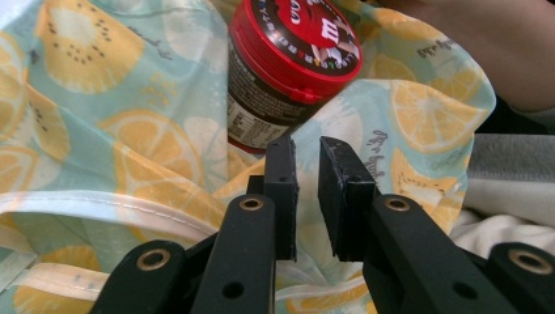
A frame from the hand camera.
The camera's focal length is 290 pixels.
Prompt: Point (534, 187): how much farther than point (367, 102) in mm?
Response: 153mm

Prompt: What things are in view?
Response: In view are a container with a red lid, a fruit-patterned fabric bag, black gripper jaws, part of a person's arm, and some grey and white material at the right.

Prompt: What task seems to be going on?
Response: A red-lidded container seems to be being put into or taken out of a fruit-patterned bag.

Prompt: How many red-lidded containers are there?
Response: There is one red-lidded container.

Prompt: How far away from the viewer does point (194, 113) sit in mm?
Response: 126mm

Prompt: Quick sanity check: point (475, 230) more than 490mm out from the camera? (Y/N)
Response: N

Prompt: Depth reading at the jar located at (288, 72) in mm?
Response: 120mm

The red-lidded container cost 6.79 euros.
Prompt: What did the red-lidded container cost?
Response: 6.79 euros

